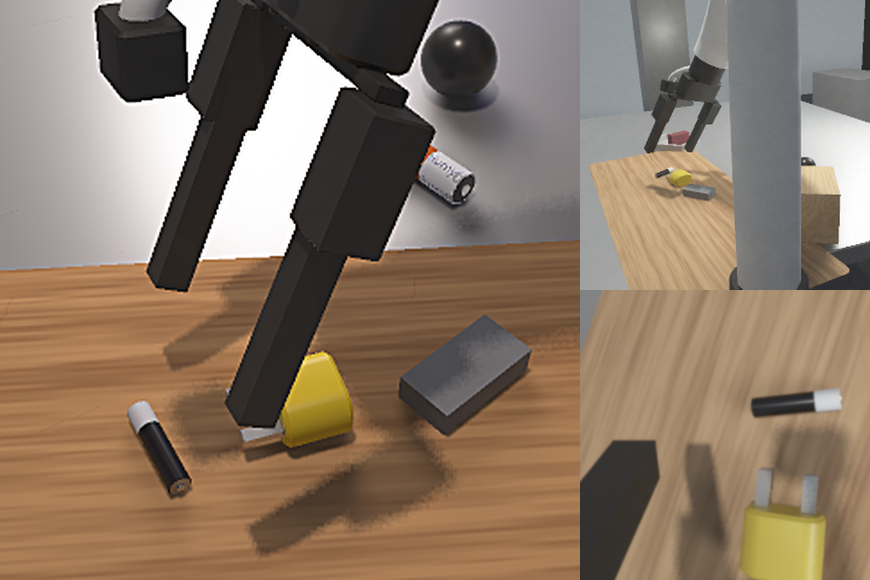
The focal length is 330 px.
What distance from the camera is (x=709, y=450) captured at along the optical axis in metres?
0.18

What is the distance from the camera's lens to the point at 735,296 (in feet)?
0.59

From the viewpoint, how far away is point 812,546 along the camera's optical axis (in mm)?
146

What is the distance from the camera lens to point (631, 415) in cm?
20.1

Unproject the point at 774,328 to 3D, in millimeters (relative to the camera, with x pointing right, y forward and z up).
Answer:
(26, 173, 57)

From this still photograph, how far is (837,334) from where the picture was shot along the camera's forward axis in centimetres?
16.2

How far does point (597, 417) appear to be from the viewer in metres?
0.21

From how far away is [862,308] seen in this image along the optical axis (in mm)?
158

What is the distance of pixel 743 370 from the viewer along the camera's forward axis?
0.18m

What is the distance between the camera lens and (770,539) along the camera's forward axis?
15.0 cm
